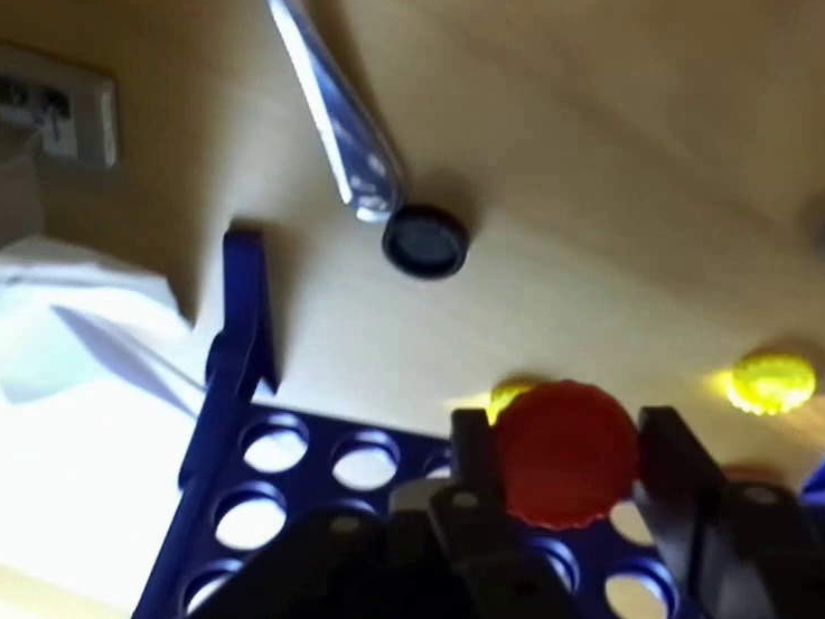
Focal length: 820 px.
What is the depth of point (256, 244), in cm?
32.0
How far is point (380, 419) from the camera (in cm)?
40.4
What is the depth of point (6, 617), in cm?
65.4
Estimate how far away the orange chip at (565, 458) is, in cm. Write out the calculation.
Real span ≈ 3.1 cm
Edge pixels: (558, 381), (573, 527)
Apparent span = √((573 - 558)² + (527 - 381)²) = 147 px
Distance = focal length × real span / apparent span = 820 × 3.1 / 147 = 17.3 cm
